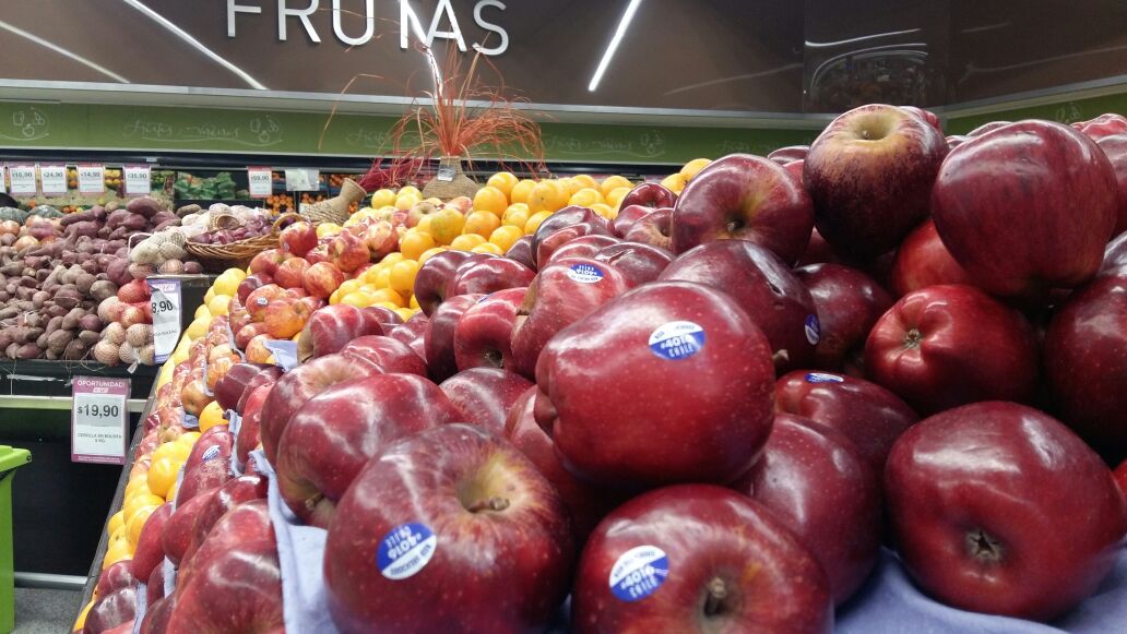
<question>I'm wondering how far the price tag at (99, 420) is from the wicker basket at (235, 249). In cm, please.</question>
<answer>57.1 centimeters</answer>
<question>I'm wondering how far the spot at pixel (697, 431) is from the spot at pixel (377, 503). In cm, please.</question>
<answer>32.1 centimeters</answer>
<question>I'm wondering how far the spot at pixel (977, 355) is from the spot at pixel (1075, 383). In cm, please.</question>
<answer>10.6 centimeters</answer>
<question>The spot at pixel (1075, 383) — depth, in cm?</question>
<answer>108.6 centimeters</answer>
<question>Which has more distance from the camera: the spot at pixel (377, 503) or the wicker basket at (235, 249)?</question>
<answer>The wicker basket at (235, 249)</answer>
<question>Distance of the price tag at (99, 420) from the lens, in cm?</question>
<answer>259.7 centimeters</answer>
